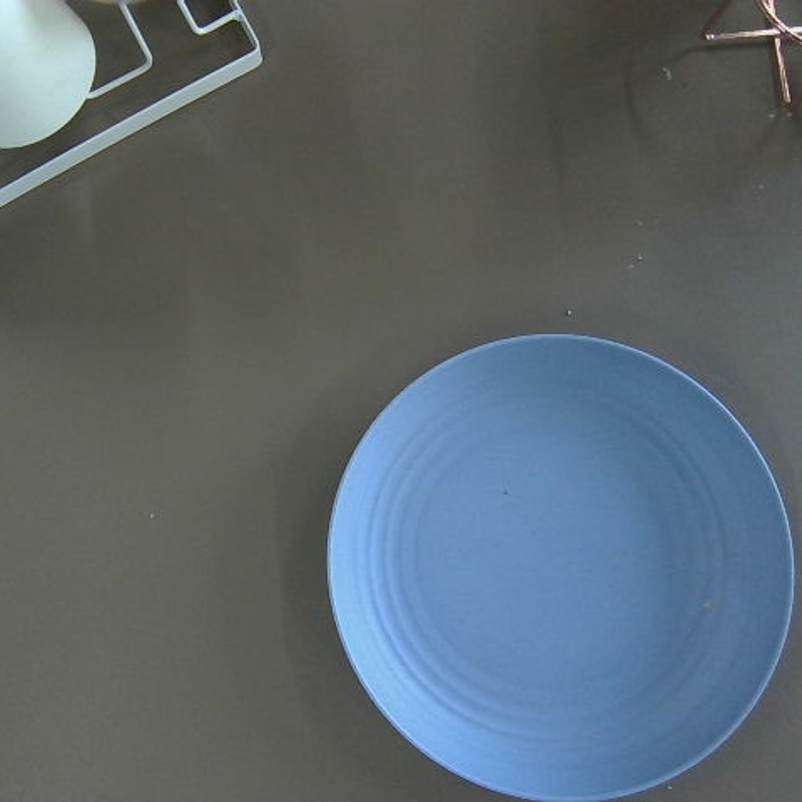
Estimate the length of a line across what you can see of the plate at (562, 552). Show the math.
True span: about 22.7 cm
Edges: (328, 567), (792, 567)
Apparent span = 792 - 328 = 464 px
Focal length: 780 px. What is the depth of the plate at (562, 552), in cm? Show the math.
Depth = focal length * true span / apparent span = 780 * 22.7 / 464 = 38.2 cm
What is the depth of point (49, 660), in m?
0.42
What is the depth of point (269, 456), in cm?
42.2
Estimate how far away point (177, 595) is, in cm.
41.7
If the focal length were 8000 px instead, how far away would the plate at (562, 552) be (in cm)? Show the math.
Depth = focal length * true span / apparent span = 8000 * 22.7 / 464 = 391.4 cm
